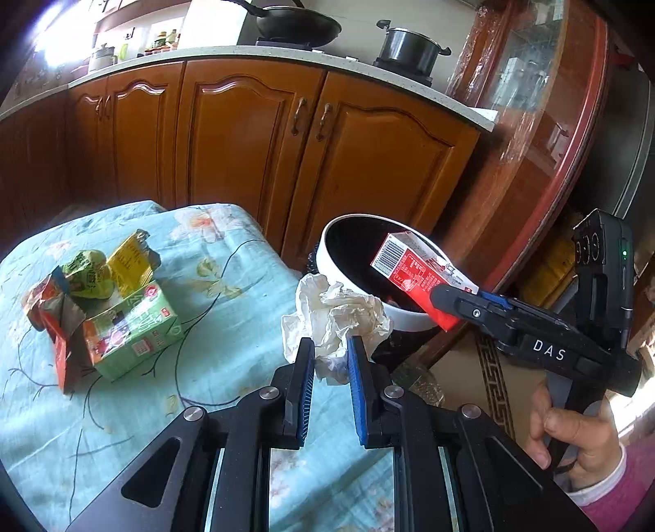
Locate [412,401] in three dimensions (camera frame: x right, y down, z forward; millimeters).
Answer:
(26, 38, 72)

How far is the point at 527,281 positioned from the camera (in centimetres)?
84.0

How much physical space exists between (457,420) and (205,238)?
30.7 centimetres

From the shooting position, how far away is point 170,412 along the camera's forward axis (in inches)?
5.51

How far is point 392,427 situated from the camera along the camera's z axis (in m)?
0.065

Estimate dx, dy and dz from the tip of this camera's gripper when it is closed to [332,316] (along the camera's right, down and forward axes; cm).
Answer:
(0.1, -1.7, 0.3)

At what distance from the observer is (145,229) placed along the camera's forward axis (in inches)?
10.56

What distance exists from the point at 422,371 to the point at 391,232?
315 millimetres

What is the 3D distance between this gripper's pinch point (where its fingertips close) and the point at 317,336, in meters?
0.009

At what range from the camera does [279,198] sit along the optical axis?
749 mm

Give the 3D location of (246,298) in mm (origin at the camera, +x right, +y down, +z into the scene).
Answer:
(-81, 16, 236)

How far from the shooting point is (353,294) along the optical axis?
14.3 cm

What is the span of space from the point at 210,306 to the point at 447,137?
2.218 feet

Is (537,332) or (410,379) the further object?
(410,379)

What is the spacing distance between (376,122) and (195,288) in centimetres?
59.5

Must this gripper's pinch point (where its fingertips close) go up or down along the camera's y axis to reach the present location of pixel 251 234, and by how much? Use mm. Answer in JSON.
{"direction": "up", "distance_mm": 97}

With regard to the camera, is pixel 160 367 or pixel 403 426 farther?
pixel 160 367

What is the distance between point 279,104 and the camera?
55.3 centimetres

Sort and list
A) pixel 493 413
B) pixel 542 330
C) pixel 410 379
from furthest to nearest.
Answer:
pixel 493 413
pixel 410 379
pixel 542 330

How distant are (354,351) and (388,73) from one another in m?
0.638

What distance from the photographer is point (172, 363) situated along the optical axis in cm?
16.9

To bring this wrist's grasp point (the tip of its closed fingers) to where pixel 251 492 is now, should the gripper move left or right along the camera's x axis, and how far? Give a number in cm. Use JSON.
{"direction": "left", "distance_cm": 1.7}

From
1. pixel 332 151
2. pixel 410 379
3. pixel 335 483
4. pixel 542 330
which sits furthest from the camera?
pixel 332 151

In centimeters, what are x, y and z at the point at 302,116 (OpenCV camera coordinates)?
(-7.4, -43.8, 56.9)

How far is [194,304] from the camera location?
0.704 feet

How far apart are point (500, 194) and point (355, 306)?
0.613 meters
